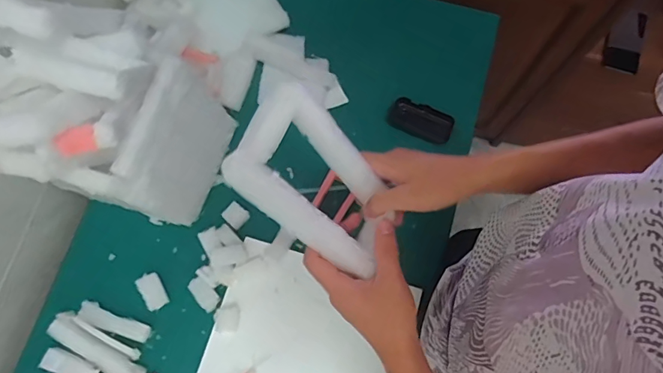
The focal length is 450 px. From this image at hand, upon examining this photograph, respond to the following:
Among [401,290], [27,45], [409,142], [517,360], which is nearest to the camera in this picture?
[517,360]

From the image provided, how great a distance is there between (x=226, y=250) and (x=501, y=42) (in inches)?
29.93

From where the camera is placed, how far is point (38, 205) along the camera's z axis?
0.701 metres

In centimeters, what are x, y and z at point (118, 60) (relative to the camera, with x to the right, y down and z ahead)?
(-23.7, -14.1, 51.3)

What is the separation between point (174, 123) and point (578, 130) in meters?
1.223

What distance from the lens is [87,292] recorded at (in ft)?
2.462

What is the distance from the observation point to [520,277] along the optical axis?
356mm

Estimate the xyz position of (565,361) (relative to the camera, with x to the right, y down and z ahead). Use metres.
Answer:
(0.146, 0.109, 0.273)

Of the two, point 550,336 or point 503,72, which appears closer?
point 550,336

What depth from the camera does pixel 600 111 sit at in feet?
3.992

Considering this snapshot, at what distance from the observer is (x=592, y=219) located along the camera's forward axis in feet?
0.927

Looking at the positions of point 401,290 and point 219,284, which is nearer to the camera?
point 401,290

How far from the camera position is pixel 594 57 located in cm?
99.3

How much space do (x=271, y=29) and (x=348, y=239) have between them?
0.550 meters

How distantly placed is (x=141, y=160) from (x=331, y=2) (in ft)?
1.580

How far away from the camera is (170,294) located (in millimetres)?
741

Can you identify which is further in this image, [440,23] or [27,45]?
[440,23]

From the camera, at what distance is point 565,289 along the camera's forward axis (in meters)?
0.287

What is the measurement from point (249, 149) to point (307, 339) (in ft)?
1.398

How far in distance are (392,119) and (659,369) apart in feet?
2.045

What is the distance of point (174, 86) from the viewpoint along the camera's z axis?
604mm

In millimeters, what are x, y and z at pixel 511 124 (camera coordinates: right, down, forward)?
(581, -200, 1417)

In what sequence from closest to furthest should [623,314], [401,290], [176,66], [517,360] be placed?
1. [623,314]
2. [517,360]
3. [401,290]
4. [176,66]
